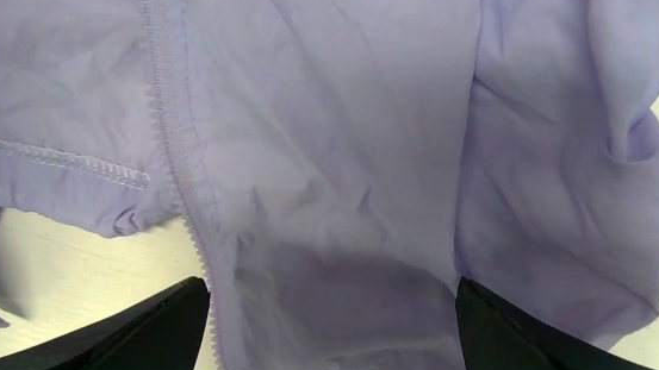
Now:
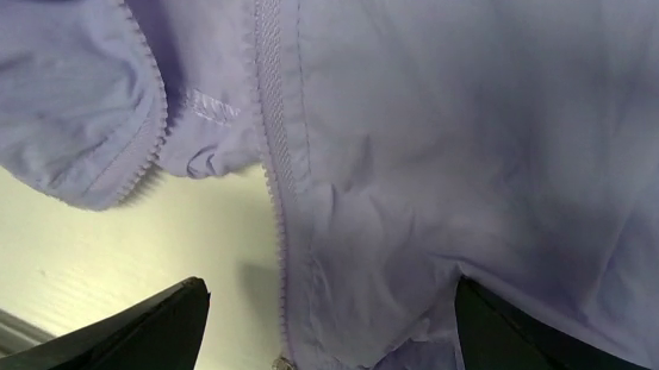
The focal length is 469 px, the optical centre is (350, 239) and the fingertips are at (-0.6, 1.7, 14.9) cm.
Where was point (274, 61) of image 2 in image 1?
[178, 140]
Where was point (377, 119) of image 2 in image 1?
[260, 177]
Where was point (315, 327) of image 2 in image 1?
[245, 360]
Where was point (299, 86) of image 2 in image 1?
[200, 157]
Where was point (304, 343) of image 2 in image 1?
out of view
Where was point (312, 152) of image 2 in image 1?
[219, 210]
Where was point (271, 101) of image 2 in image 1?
[181, 171]
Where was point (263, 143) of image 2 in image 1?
[180, 201]
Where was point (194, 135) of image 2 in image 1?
[119, 200]
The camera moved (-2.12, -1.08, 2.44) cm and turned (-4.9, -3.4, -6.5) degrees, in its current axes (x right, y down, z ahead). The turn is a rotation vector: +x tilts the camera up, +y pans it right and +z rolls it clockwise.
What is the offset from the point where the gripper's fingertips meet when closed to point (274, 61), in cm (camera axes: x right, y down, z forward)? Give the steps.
In image 1: (178, 140)
Lens distortion: small
With the camera's turn undone = (178, 140) rotated by (4.9, 3.4, 6.5) degrees = (220, 82)
Parallax in x = 220 - 274 = -54 px
Pixels from centre = 220 - 350 = -130 px
Depth = (focal length * move right - pixels from centre * move ahead) / parallax = (469 * (-2.12) - (-130) * 2.44) / (-54) = (-994.28 - (-317.2)) / (-54) = -677.08 / (-54) = 12.5 cm
Right of the camera = (x - centre x) * depth / focal length = (274 - 350) * 12.5 / 469 = -2.0 cm
Down from the camera = (y - centre y) * depth / focal length = (61 - 239) * 12.5 / 469 = -4.7 cm
Offset = (right, down, depth) - fingertips = (-2.0, -4.7, 12.5) - (-0.6, 1.7, 14.9) = (-1.4, -6.4, -2.4) cm
If I closed now, would that point be between the fingertips? no
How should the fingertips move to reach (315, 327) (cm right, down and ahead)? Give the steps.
In image 1: (245, 360)
Lens distortion: small
With the camera's turn undone = (245, 360) rotated by (4.9, 3.4, 6.5) degrees = (265, 306)
Parallax in x = 265 - 315 = -50 px
Pixels from centre = 265 - 350 = -85 px
Depth = (focal length * move right - pixels from centre * move ahead) / parallax = (469 * (-2.12) - (-85) * 2.44) / (-50) = (-994.28 - (-207.4)) / (-50) = -786.88 / (-50) = 15.7 cm
Right of the camera = (x - centre x) * depth / focal length = (315 - 350) * 15.7 / 469 = -1.2 cm
Down from the camera = (y - centre y) * depth / focal length = (327 - 239) * 15.7 / 469 = 2.9 cm
Offset = (right, down, depth) - fingertips = (-1.2, 2.9, 15.7) - (-0.6, 1.7, 14.9) = (-0.6, 1.2, 0.8) cm
If I closed now, would that point be between the fingertips? maybe
